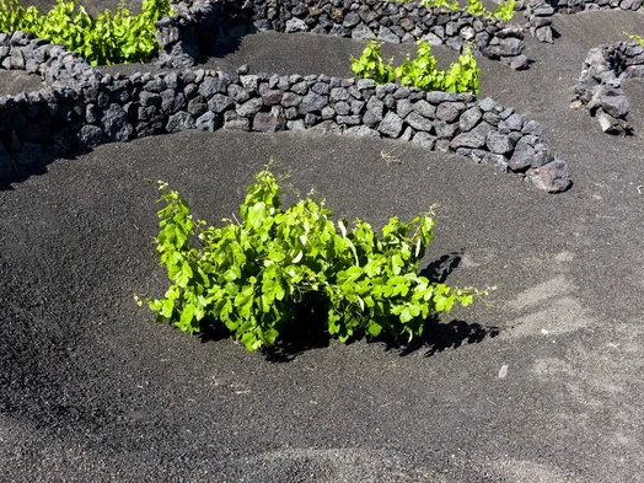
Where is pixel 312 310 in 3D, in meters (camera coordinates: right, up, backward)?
(-0.08, -0.60, -7.12)

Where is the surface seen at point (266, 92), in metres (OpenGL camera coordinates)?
(-0.77, 2.04, -11.23)

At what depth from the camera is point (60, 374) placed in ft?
20.8

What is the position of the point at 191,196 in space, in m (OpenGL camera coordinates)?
(-1.55, 0.54, -9.66)

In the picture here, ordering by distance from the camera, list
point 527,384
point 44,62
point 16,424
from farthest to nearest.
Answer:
point 44,62 > point 527,384 > point 16,424

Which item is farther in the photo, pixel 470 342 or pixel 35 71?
pixel 35 71

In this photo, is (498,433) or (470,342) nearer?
(498,433)

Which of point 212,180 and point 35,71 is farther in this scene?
point 35,71

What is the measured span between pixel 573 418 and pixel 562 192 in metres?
4.57

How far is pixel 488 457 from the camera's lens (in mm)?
5453

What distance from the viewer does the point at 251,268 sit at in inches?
260

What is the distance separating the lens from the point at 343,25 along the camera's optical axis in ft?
52.6

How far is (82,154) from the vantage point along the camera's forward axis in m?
10.0

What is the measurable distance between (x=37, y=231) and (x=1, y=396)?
295 centimetres

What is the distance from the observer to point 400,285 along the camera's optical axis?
634 cm

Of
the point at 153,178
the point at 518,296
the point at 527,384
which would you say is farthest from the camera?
the point at 153,178

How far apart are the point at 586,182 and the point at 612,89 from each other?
10.1 feet

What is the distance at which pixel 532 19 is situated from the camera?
17.1 meters

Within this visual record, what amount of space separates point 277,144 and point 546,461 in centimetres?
657

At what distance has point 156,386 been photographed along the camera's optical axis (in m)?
6.38

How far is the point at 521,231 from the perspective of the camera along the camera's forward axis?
901 centimetres

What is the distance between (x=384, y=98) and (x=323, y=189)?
1.95 m

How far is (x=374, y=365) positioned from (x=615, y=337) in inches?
81.0
